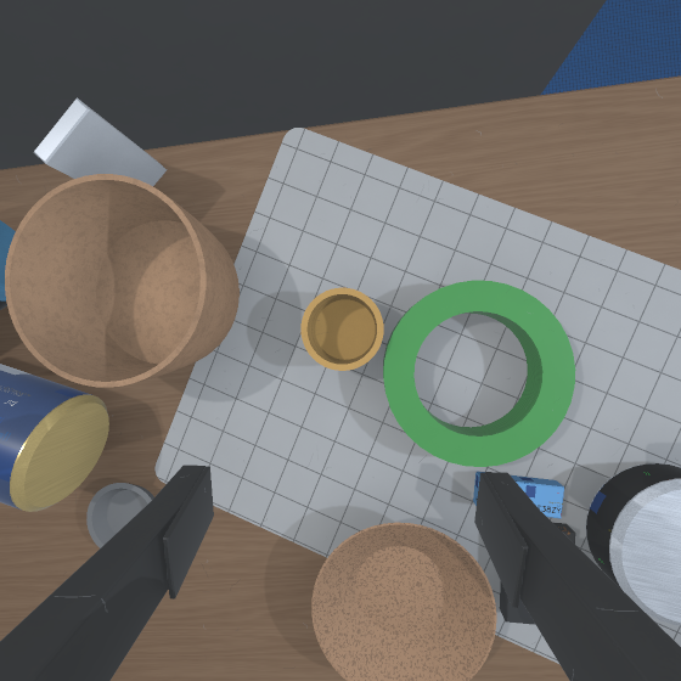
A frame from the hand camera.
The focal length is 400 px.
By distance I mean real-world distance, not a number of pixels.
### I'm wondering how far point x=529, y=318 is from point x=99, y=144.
26.7 centimetres

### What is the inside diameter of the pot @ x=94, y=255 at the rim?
10.9 centimetres

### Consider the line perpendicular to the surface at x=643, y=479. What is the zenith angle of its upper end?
90 deg

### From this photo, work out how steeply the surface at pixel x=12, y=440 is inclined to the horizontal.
23 deg

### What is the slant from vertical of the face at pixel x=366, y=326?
89 deg

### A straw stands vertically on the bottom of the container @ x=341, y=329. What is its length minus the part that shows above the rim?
2.6 centimetres

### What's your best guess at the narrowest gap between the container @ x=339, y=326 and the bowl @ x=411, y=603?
9.7 centimetres

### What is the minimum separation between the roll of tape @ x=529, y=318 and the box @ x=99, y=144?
19.4 centimetres

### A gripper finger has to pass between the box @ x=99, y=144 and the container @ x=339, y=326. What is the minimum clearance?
14.4 centimetres

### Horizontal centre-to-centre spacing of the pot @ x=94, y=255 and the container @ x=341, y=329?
13.0 centimetres

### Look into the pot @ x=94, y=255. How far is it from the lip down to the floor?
6.3 centimetres

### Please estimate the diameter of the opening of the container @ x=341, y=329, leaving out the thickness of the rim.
4.2 centimetres

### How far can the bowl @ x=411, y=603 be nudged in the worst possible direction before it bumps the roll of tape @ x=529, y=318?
4.1 centimetres

